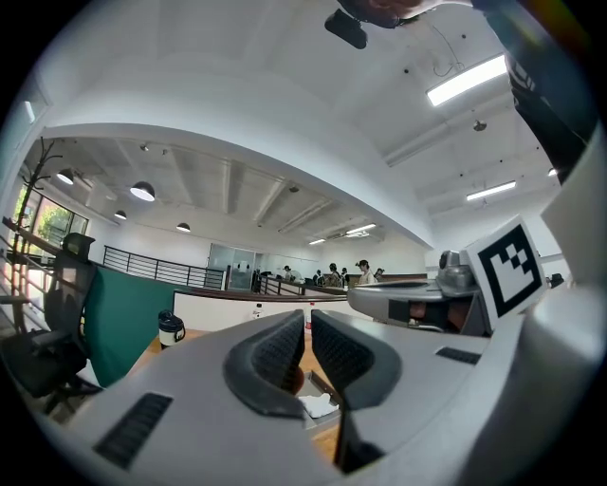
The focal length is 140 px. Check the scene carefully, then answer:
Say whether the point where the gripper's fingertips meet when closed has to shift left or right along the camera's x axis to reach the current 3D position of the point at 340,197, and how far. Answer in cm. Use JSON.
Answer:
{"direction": "right", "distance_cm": 41.9}

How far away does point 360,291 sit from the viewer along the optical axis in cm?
14.7

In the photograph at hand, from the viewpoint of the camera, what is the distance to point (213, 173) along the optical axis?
3.36 meters

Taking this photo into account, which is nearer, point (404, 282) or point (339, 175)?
point (404, 282)

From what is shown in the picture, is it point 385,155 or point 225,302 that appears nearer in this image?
point 225,302

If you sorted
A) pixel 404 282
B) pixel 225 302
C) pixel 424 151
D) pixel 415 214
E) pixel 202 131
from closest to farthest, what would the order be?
pixel 404 282
pixel 225 302
pixel 202 131
pixel 424 151
pixel 415 214

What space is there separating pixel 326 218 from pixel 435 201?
3.59 metres

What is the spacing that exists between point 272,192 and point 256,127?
10.061 ft

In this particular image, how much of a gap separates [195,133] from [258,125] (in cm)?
58.6

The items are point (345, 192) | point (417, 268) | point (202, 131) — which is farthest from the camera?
point (417, 268)

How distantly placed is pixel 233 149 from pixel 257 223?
523.2 centimetres

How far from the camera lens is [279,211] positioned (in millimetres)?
5245

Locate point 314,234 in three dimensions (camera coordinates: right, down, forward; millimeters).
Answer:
(405, -310, 5871)

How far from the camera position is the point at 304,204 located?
469.5cm

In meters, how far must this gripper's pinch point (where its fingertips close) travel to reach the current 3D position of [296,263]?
5.67

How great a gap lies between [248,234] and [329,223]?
337.4cm

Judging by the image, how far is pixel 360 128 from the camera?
198.1 centimetres

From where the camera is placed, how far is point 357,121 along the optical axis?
1.86m

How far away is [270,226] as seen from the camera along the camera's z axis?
6.20 m

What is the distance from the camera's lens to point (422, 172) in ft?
8.14

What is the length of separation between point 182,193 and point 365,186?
5777 mm

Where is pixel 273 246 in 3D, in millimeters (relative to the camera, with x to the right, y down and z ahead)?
(-1330, 168, 6059)

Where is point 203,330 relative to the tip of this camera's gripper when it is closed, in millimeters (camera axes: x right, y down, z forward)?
(-604, 469, 551)

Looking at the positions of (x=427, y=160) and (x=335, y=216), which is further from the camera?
(x=335, y=216)

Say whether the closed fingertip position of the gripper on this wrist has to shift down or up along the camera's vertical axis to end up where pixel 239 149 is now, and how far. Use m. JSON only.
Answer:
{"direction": "up", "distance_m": 0.846}

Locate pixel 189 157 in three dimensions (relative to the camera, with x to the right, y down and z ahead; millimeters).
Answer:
(-2866, -2125, 2669)

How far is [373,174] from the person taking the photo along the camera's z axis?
2.01m
